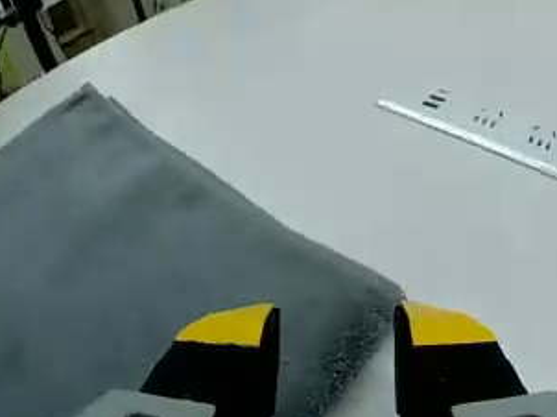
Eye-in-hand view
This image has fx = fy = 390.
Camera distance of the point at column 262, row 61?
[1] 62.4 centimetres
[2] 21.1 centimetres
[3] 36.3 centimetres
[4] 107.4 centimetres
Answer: 3
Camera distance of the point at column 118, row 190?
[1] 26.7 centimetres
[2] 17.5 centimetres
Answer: 1
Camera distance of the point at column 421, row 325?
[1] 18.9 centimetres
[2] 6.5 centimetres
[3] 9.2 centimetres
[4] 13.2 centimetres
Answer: 3
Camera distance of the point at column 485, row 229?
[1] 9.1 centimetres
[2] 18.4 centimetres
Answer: 2
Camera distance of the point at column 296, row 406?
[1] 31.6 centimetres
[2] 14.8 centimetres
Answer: 2
